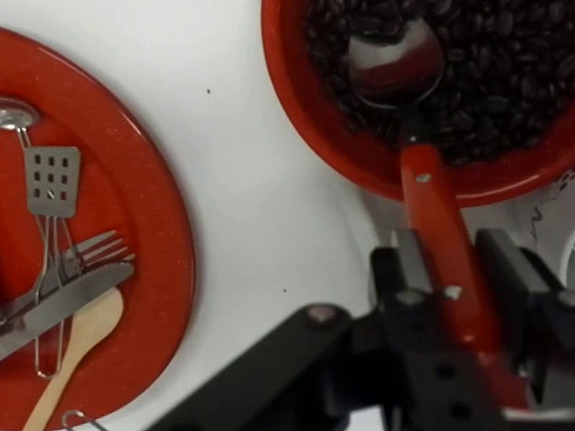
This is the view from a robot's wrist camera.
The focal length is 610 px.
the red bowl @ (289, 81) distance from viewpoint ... 10.5 in
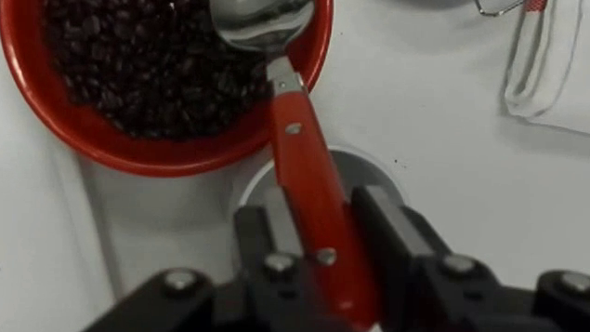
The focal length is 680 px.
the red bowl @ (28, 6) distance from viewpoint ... 12.7 in
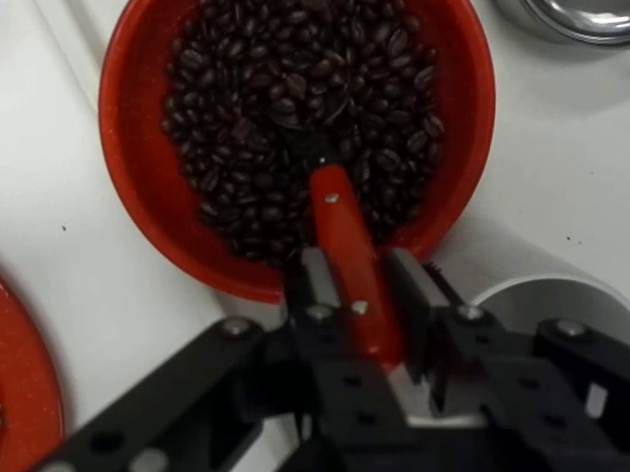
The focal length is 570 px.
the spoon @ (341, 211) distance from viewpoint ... 7.3 in
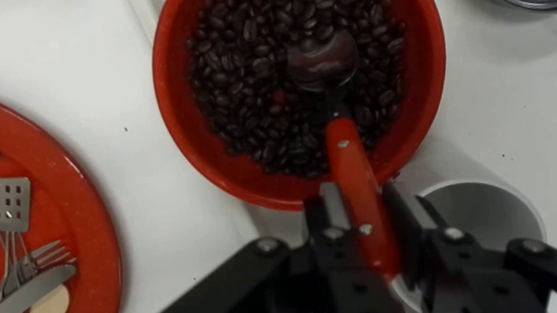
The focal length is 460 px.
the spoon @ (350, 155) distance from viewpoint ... 7.2 in
